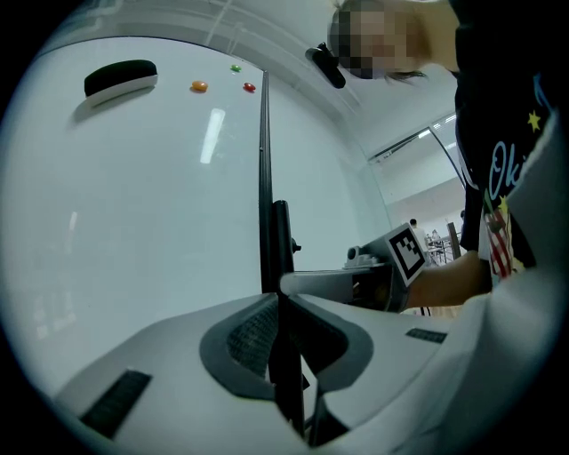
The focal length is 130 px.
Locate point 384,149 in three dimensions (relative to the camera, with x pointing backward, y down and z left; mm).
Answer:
(-1396, -1020, -1349)

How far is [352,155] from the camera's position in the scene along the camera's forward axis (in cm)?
176.8

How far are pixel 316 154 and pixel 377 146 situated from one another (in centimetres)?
124.0

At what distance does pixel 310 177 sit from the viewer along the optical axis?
0.87 metres

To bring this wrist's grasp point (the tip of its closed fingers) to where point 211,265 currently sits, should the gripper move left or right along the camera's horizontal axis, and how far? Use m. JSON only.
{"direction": "left", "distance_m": 0.232}

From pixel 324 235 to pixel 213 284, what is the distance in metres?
0.63

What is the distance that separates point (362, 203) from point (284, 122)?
1.17m

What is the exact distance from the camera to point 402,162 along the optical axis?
4.259ft

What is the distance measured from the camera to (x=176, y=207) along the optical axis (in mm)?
355

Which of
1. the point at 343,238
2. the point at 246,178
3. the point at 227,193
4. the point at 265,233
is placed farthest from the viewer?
the point at 343,238

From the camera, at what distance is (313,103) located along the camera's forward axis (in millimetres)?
1680

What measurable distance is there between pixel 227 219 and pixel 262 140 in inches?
12.98

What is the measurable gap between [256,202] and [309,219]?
0.32m

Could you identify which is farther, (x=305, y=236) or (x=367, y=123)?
(x=367, y=123)

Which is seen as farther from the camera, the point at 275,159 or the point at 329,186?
the point at 329,186

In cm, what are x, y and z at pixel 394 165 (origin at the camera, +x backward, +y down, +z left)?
(-137.7, -79.3, -145.6)

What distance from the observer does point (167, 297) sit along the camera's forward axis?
0.27m

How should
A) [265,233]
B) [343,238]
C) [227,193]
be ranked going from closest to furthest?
[265,233], [227,193], [343,238]

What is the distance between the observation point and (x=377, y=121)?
1428 millimetres

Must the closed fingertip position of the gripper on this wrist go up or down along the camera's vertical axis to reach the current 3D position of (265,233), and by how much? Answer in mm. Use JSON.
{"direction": "up", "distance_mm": 45}

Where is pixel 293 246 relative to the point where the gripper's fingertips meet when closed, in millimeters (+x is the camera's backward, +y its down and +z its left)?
(-52, -28, -5)

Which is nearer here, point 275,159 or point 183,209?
point 183,209

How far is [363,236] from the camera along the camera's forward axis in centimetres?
114.7

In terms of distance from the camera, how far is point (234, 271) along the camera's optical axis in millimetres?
417

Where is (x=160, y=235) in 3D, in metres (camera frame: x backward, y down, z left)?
(-0.307, 0.029, 0.356)

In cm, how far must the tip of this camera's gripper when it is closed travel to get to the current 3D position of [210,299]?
36.8

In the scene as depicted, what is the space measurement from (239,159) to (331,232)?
66.9cm
